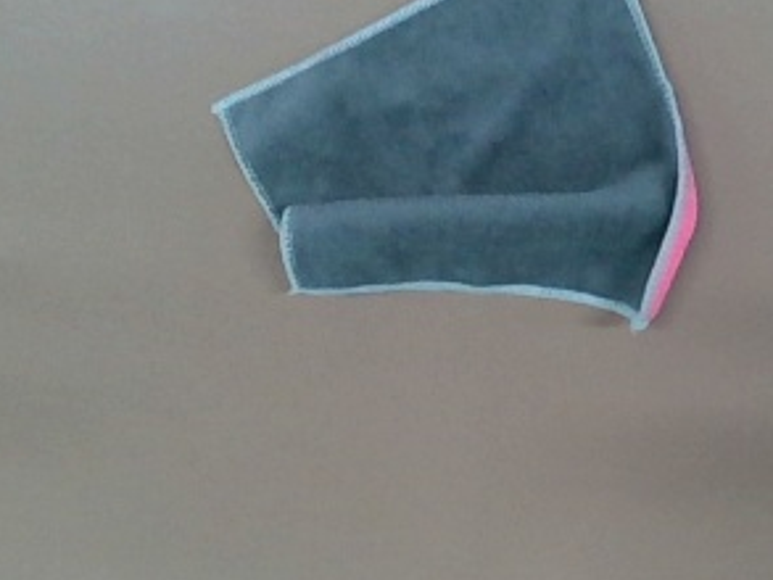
* **the towel - width (centimetres):** 24.2
